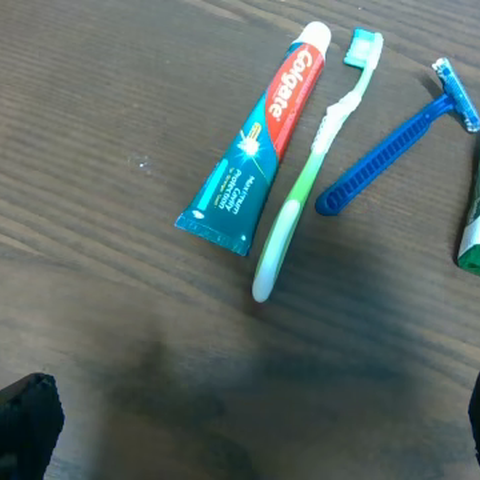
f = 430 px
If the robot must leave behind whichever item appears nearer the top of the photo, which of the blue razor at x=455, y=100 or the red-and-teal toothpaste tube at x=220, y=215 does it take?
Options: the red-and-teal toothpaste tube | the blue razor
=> the red-and-teal toothpaste tube
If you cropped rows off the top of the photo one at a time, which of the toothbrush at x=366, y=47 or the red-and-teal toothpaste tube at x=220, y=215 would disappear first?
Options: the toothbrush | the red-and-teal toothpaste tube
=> the toothbrush
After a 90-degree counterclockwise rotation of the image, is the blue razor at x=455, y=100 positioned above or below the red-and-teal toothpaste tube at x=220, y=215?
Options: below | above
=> above
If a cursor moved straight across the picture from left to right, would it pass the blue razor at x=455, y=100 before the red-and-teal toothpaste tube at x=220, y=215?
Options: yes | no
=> no
